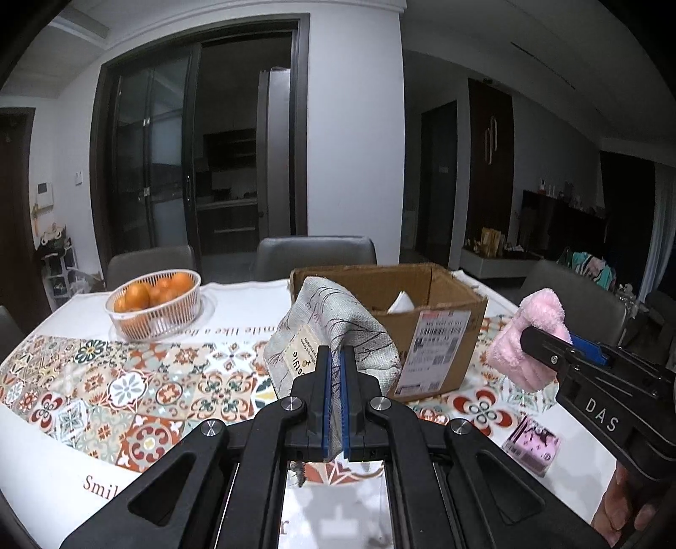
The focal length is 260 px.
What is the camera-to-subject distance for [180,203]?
1.417 m

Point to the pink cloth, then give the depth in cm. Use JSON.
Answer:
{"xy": [508, 348], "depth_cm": 14.4}

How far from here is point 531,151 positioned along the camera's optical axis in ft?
7.054

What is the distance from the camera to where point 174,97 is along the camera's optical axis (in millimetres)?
1104

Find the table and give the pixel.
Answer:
(62,443)

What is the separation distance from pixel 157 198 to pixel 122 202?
32.7 centimetres

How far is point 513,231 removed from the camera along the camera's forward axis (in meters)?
2.478

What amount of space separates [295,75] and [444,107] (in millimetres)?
2231

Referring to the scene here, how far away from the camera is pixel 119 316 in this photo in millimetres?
380

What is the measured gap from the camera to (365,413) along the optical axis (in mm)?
75

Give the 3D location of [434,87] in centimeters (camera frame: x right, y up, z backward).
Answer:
(126.4, 255.0, -241.0)

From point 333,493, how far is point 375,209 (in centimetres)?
149.4

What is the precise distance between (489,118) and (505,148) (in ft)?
1.269

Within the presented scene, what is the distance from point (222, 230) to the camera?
3.200 meters

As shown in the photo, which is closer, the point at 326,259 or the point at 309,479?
the point at 309,479

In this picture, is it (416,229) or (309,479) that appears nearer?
(309,479)

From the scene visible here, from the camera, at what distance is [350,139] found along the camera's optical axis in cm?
132.6

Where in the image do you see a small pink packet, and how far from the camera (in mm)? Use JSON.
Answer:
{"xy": [533, 443], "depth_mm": 200}

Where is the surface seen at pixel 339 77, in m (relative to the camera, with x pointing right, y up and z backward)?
(0.029, 1.229, -1.160)

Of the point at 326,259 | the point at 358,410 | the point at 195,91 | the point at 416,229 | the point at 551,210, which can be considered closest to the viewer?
the point at 358,410
